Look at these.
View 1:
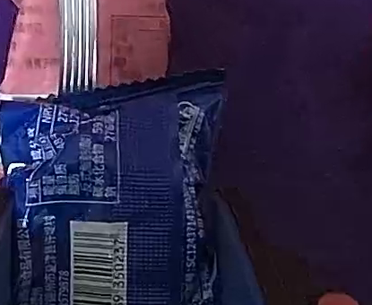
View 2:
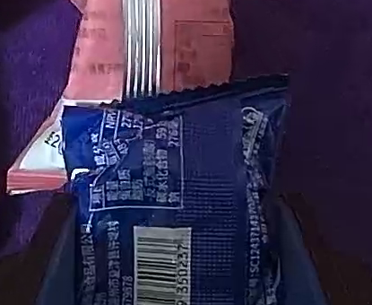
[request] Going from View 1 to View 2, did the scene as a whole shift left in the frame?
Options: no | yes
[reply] no
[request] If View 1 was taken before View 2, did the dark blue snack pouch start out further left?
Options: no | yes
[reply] yes
